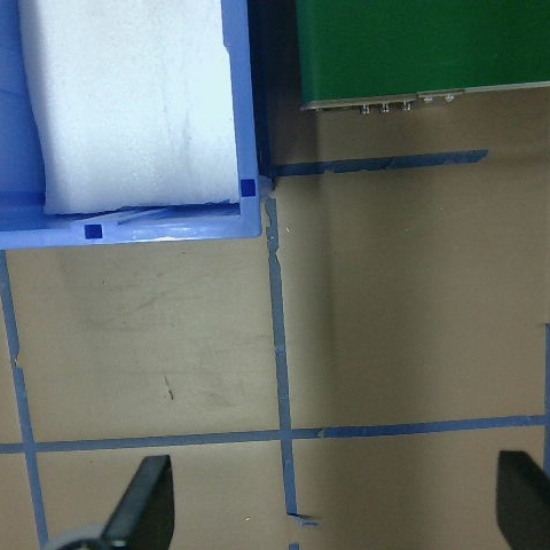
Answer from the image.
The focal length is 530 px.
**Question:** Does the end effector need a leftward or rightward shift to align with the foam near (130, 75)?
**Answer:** For the foam near (130, 75), it's left.

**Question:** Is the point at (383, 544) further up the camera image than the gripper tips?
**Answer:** No.

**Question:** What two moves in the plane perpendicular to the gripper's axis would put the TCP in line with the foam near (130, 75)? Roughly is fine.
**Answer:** Go 0.14m to the left and 0.18m up.

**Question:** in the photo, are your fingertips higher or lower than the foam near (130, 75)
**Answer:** The fingertips are lower in the photo.

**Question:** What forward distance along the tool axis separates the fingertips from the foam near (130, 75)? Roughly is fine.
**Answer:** Close to 0.27m.

